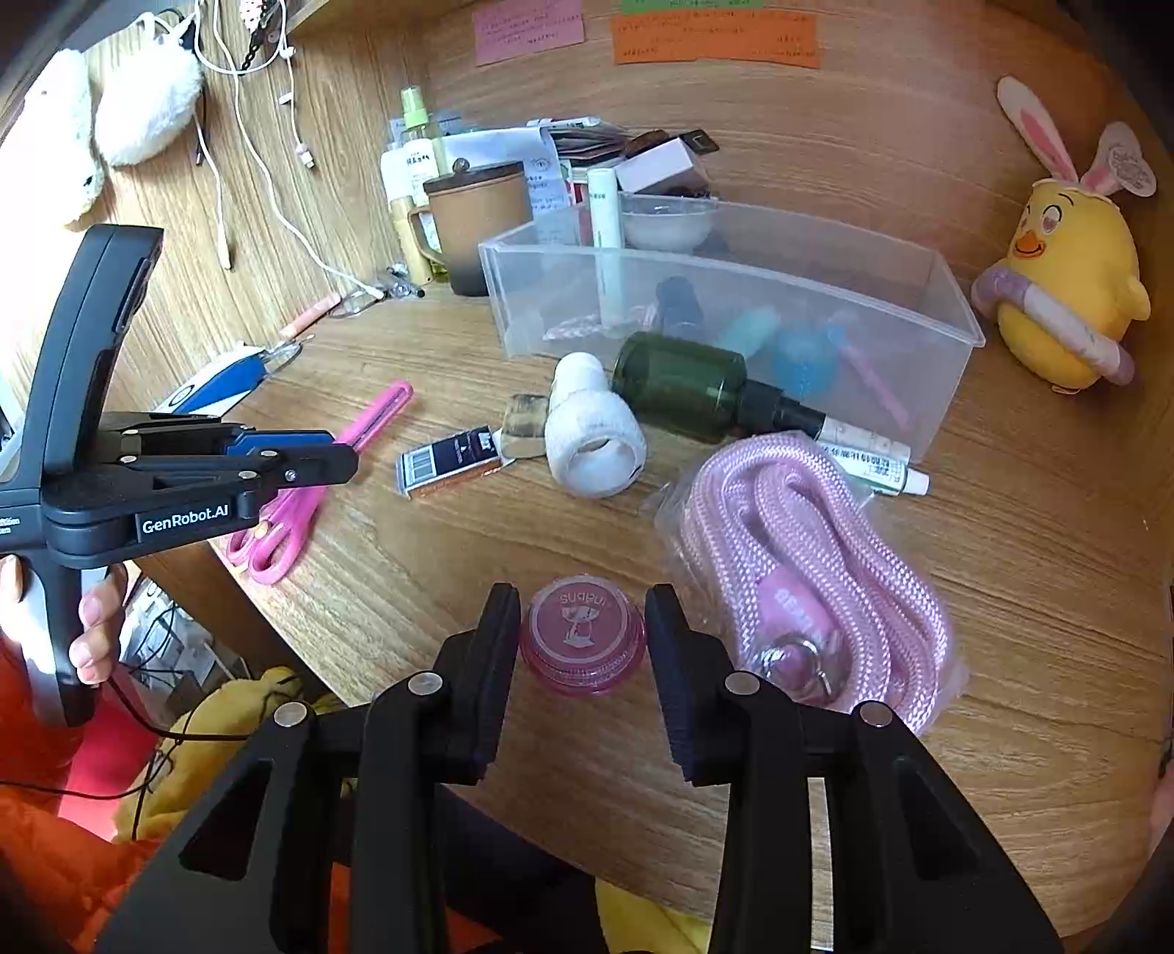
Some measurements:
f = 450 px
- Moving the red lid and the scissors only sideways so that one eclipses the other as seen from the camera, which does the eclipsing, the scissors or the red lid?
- the red lid
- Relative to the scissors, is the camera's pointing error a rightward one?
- yes
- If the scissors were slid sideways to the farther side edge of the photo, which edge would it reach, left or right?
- right
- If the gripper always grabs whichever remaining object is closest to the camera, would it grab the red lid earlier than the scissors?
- yes
